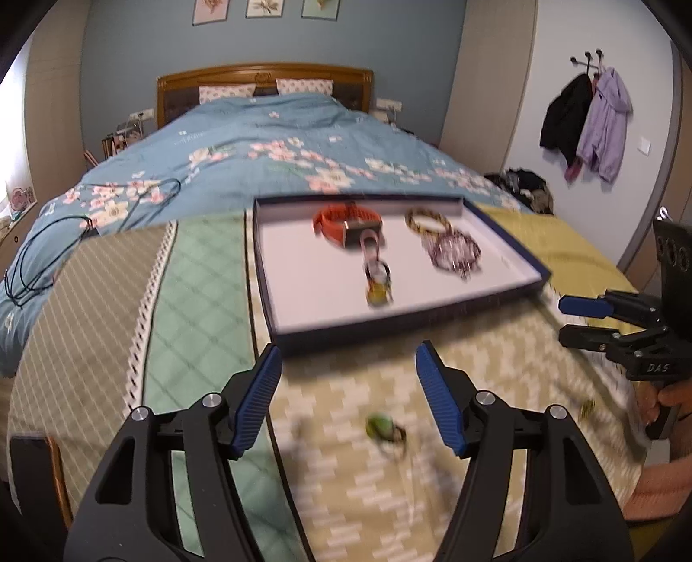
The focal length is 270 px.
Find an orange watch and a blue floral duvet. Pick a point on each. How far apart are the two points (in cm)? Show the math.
Orange watch: pixel (340, 229), depth ≈ 25.4 cm
Blue floral duvet: pixel (234, 151), depth ≈ 61.3 cm
Difference in the image plane ≈ 42.3 cm
Depth difference = 61.3 - 25.4 = 35.9 cm
Distance = √(difference in the image plane² + depth difference²) = √(42.3² + 35.9²) = 55.5 cm
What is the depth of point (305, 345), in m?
0.159
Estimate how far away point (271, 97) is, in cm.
151.1
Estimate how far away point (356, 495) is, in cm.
10.3
